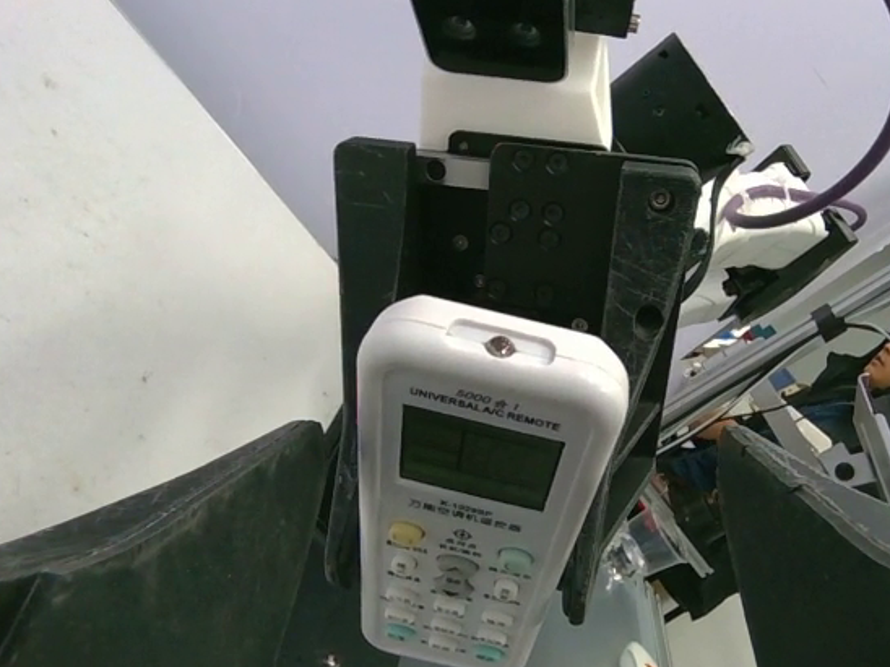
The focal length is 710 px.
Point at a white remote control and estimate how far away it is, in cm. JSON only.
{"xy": [492, 391], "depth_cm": 12.0}
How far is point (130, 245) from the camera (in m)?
0.478
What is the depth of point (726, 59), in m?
0.750
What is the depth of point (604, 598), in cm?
87.6
